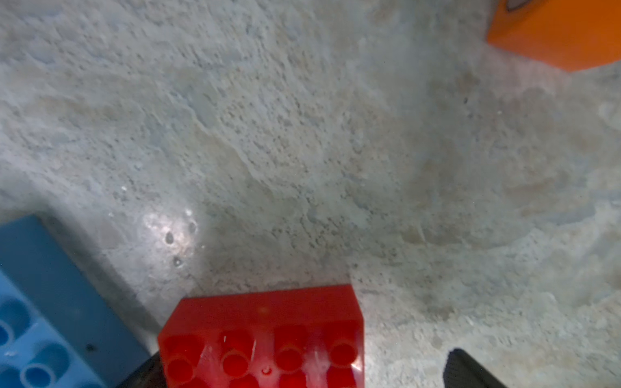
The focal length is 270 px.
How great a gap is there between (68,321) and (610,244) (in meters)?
0.197

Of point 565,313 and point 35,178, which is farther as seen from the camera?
point 565,313

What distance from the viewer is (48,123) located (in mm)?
85

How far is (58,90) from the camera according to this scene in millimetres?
83

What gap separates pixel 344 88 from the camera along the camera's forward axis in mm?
89

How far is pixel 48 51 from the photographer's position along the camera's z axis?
81 mm

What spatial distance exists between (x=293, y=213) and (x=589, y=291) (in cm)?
12.5

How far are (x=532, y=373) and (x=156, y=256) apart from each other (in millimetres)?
164

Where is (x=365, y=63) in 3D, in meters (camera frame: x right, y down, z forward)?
(0.017, -0.038, 0.088)

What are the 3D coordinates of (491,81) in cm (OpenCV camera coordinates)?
(5.9, -3.5, 9.2)

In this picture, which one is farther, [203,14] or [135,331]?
[135,331]

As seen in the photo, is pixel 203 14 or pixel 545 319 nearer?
pixel 203 14

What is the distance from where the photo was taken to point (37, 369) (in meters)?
0.083

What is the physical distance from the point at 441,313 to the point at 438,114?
7.2 centimetres

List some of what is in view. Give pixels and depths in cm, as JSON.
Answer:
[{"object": "blue brick", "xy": [21, 336], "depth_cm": 8.0}, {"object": "red brick", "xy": [262, 352], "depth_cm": 8.5}]

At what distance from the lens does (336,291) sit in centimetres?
9.8

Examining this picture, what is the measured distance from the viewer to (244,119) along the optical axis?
0.291 ft

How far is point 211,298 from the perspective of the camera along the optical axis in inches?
3.90
